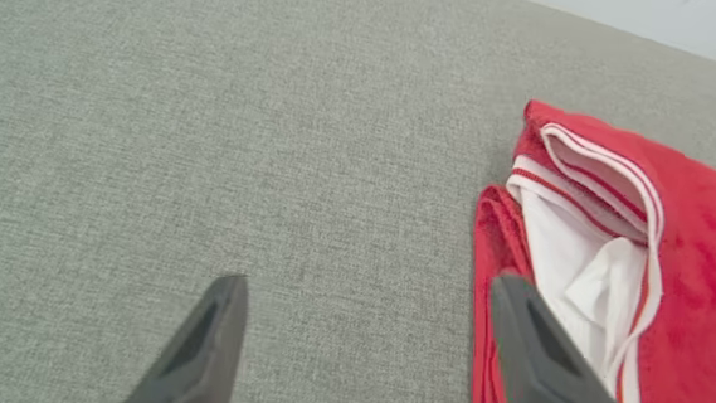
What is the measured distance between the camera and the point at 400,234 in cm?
21.8

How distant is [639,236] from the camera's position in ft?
0.700

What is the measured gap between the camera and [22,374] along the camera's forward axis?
161 mm

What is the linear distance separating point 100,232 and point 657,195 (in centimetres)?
18.2

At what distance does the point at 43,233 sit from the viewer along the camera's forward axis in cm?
18.9

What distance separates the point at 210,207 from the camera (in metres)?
0.209

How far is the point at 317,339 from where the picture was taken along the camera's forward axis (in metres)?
0.185

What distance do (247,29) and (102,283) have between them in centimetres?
15.1

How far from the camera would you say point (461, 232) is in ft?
0.739

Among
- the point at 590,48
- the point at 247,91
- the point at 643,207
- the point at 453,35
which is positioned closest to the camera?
the point at 643,207

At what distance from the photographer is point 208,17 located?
0.950 feet

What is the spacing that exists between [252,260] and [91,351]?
0.055 m

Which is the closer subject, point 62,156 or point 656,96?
point 62,156

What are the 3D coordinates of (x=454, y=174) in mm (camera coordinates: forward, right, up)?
(246, 38, 10)

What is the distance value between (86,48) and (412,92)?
139 millimetres

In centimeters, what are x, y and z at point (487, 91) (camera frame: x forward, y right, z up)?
(29.7, 6.2, 5.2)

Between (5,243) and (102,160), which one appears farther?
(102,160)

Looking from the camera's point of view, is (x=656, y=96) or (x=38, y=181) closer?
(x=38, y=181)

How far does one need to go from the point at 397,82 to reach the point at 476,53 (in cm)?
6.7

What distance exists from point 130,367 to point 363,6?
0.779 feet

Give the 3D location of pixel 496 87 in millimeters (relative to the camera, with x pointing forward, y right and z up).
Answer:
(304, 67, 55)

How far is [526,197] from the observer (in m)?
0.226

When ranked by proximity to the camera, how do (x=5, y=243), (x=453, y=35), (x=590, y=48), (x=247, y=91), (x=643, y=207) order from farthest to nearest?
(x=590, y=48) > (x=453, y=35) > (x=247, y=91) > (x=643, y=207) > (x=5, y=243)
